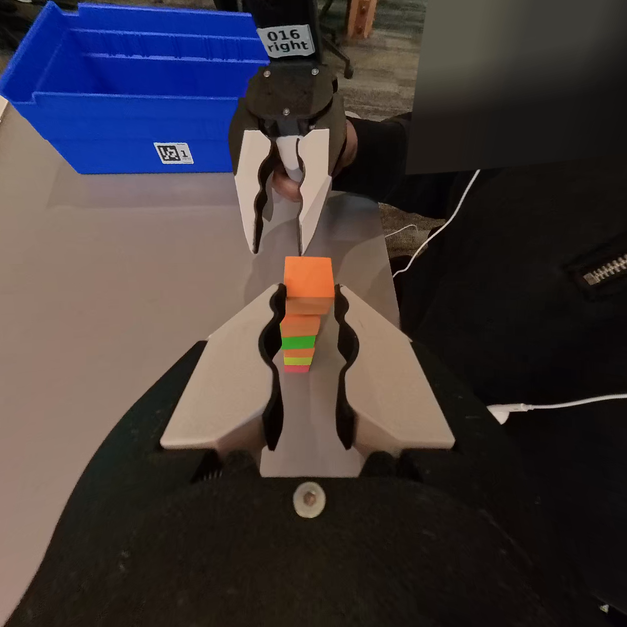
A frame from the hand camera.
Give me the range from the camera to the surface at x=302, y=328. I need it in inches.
Around 7.1 in.
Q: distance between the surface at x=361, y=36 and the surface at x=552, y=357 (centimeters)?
Around 296.3 cm.
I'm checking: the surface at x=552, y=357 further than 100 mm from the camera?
Yes.
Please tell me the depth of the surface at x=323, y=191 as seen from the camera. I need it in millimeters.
Around 212 mm.
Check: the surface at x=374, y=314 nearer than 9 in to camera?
Yes.
